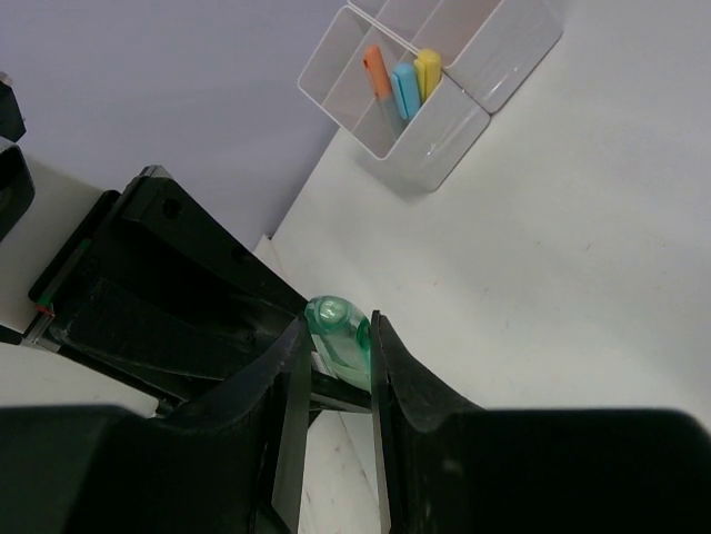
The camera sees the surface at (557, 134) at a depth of 34.8 cm.
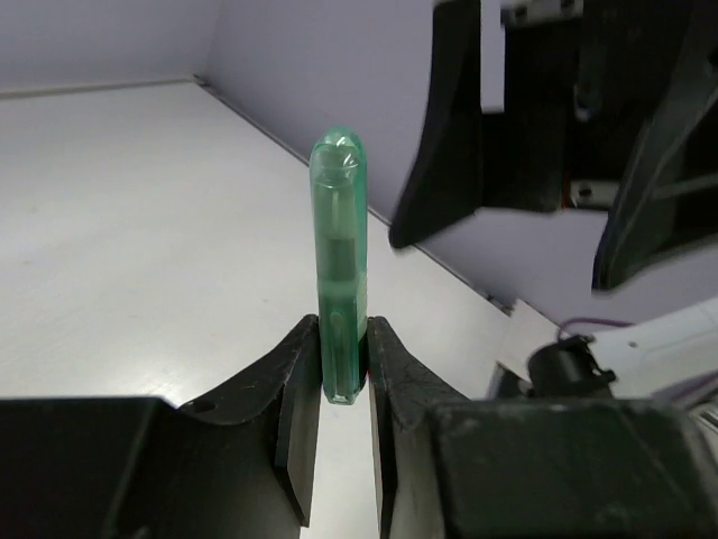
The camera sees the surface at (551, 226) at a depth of 69.3 cm.
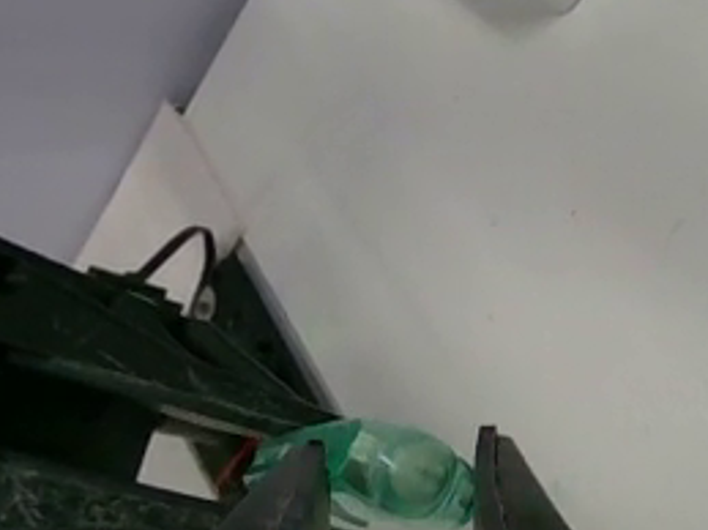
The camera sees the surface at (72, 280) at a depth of 22.6 cm.
